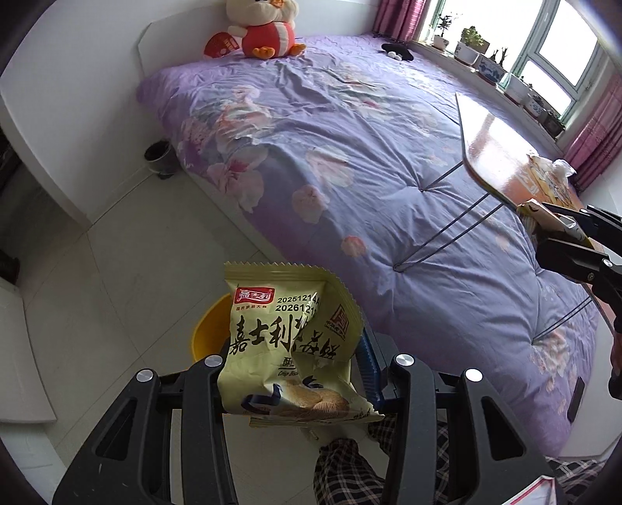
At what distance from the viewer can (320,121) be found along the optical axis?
582 mm

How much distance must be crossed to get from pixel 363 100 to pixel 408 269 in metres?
0.657

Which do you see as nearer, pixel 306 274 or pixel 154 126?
pixel 306 274

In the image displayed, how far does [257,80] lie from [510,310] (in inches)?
39.57

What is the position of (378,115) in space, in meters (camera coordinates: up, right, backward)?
(0.478, 0.232, -0.687)

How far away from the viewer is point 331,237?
0.429m

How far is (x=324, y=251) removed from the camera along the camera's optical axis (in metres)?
0.441

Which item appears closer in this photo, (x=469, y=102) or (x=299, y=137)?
(x=469, y=102)

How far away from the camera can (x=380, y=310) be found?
408 mm

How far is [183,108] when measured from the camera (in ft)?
1.765

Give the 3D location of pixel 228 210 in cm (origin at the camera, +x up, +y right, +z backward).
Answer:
(18.6, -33.4, -92.7)

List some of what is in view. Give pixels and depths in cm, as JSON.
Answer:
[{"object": "purple bed", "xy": [350, 136], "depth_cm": 56.1}, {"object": "pale green biscuit wrapper", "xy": [289, 338], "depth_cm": 7.7}, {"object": "yellow bin", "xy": [208, 330], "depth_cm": 47.2}, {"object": "dark bin", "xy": [159, 154], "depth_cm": 97.5}]

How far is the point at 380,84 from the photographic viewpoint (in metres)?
0.808

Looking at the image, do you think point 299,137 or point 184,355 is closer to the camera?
point 299,137

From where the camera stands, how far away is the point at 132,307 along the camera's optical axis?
29.85 inches

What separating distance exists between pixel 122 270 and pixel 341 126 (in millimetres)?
1031

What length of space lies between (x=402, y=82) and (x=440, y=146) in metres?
0.552

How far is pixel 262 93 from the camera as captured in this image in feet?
2.035
